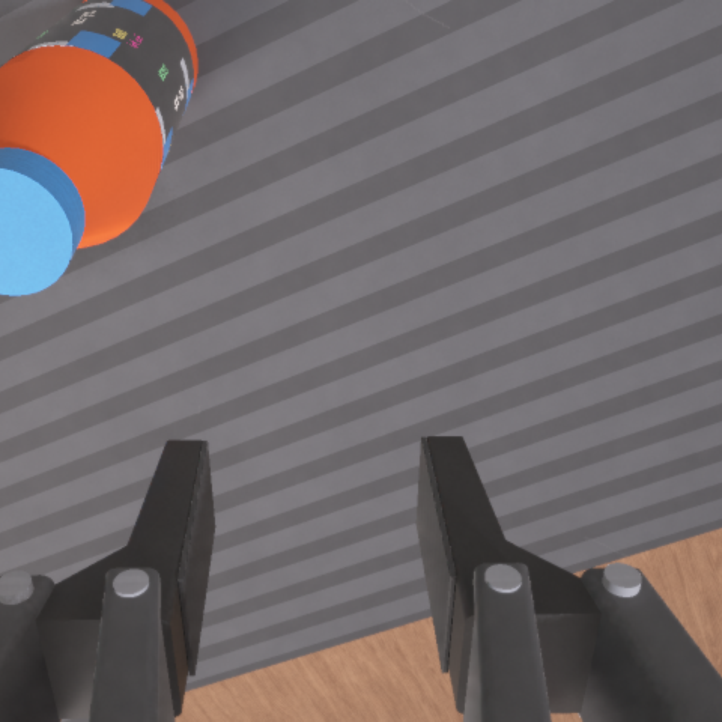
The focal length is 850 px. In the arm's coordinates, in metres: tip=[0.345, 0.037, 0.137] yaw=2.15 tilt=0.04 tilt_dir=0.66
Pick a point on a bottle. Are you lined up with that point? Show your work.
Bottle: at (65, 143)
Spot straight below the gripper: (306, 114)
Offset right in the picture ≈ -0.056 m
Offset up in the picture ≈ 0.034 m (measured parallel to the ground, though from here the point appears below the landing spot)
Picture right, in the arm's axes = (cos(yaw), sin(yaw)) = (cos(2.15), sin(2.15)) = (-0.547, 0.837)
Picture up, in the arm's axes = (-sin(yaw), cos(yaw)) = (-0.837, -0.547)
Move = offset right × picture right + offset up × picture up = -0.056 × (-0.547, 0.837) + 0.034 × (-0.837, -0.547) = (0.002, -0.065) m
Goal = tip + move = (0.345, 0.037) + (0.002, -0.065) = (0.347, -0.028) m
Length of the move = √(0.002² + (-0.065)²) = 0.065 m
Lined up (within 0.02 m)? 0.065 ≥ 0.02, so no
